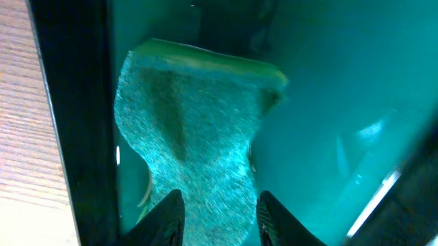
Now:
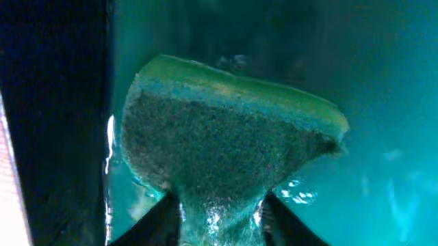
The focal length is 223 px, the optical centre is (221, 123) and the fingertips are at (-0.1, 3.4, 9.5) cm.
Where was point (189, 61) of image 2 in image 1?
[172, 42]
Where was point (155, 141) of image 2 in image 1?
[142, 104]
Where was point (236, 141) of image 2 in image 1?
[202, 100]
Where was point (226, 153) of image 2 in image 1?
[196, 109]
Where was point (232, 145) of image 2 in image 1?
[199, 103]
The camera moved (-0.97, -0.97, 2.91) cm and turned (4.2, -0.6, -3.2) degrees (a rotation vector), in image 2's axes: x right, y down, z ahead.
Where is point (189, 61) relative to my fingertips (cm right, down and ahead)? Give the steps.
Same point in image 1: (172, 42)
Lens distortion: small
Corrected for the turn = (172, 42) rotated by (-4.2, 0.6, 3.2) degrees = (180, 58)
Shift in x = 180 − 189 = -9 px, too small to triangulate
Estimated depth ≈ 7.7 cm
Right of the camera = (x − centre x) × depth / focal length = (189 − 221) × 7.7 / 223 = -1.1 cm
Down from the camera = (y − centre y) × depth / focal length = (61 − 123) × 7.7 / 223 = -2.1 cm
Offset = (right, down, depth) − fingertips = (-1.1, -2.1, 7.7) − (-0.1, 3.4, 9.5) = (-1.0, -5.5, -1.8) cm
If I closed now, would that point be between the fingertips? no
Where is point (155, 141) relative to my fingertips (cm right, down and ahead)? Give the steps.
Same point in image 1: (142, 104)
Lens distortion: small
Corrected for the turn = (142, 104) rotated by (-4.2, 0.6, 3.2) degrees = (146, 116)
Shift in y = 116 − 141 = -25 px
Pixels from centre = 116 − 123 = -7 px
Depth = (focal length × move down − pixels from centre × move ahead) / shift = (223 × (-0.97) − (-7) × 2.91) / (-25) = (-216.31 − (-20.37)) / (-25) = -195.94 / (-25) = 7.8 cm
Right of the camera = (x − centre x) × depth / focal length = (155 − 221) × 7.8 / 223 = -2.3 cm
Down from the camera = (y − centre y) × depth / focal length = (141 − 123) × 7.8 / 223 = 0.6 cm
Offset = (right, down, depth) − fingertips = (-2.3, 0.6, 7.8) − (-0.1, 3.4, 9.5) = (-2.2, -2.8, -1.7) cm
If I closed now, would that point be between the fingertips? no
